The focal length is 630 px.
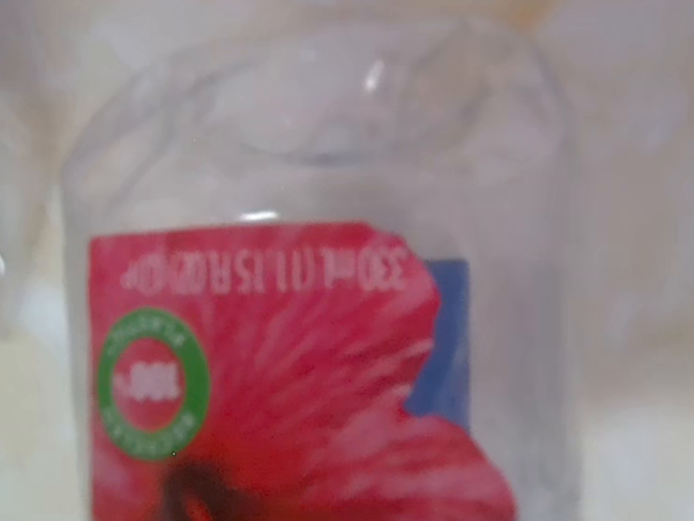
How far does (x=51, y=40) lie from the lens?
147 mm

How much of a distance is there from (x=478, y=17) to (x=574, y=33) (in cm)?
2.0

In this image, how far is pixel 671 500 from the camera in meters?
0.135

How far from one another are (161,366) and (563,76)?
10.8 cm

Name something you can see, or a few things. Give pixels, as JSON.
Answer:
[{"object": "red flower label", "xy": [315, 446]}]

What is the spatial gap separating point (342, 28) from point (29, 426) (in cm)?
11.7

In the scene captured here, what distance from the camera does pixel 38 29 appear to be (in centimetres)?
14.8

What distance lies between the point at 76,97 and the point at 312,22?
0.058m

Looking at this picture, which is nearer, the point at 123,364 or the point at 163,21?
the point at 123,364

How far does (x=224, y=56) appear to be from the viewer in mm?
142

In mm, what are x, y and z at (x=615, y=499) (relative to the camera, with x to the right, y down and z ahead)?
(59, 49, 136)

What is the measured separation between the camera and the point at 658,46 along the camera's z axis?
0.430 feet

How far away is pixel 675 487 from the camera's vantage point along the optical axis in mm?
135

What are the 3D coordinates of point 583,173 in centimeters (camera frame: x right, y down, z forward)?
(4.9, -1.7, 13.4)

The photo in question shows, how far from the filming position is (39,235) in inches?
5.93

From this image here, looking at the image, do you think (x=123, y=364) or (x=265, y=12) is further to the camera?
(x=265, y=12)

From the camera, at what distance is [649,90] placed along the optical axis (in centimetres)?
13.2
